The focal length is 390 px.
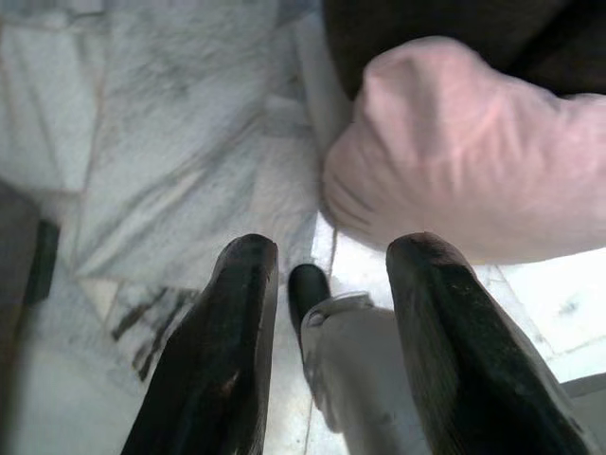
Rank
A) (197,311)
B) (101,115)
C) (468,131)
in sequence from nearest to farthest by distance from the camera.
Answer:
1. (197,311)
2. (468,131)
3. (101,115)

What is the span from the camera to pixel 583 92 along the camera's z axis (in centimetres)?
36.3

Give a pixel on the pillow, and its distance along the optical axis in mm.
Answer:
[472, 152], 346 mm

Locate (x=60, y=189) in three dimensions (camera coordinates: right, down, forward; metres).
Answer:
(-0.415, -0.060, 0.640)

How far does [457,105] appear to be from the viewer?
1.073 ft

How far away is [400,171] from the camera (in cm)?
38.3

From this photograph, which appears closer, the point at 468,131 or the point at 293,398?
the point at 468,131

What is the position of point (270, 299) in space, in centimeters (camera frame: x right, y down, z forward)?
(-0.8, 1.6, 8.2)

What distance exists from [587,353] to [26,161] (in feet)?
3.233

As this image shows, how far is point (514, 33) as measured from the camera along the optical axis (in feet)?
1.080

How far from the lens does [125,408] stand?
59.8cm

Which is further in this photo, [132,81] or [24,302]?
[132,81]

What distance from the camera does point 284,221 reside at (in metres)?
0.635

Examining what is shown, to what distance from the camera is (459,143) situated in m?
0.342

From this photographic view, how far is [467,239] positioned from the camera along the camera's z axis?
445mm

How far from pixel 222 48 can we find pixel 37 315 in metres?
0.540

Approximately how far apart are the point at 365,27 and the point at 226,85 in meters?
0.364

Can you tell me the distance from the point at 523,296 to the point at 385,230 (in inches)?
12.10
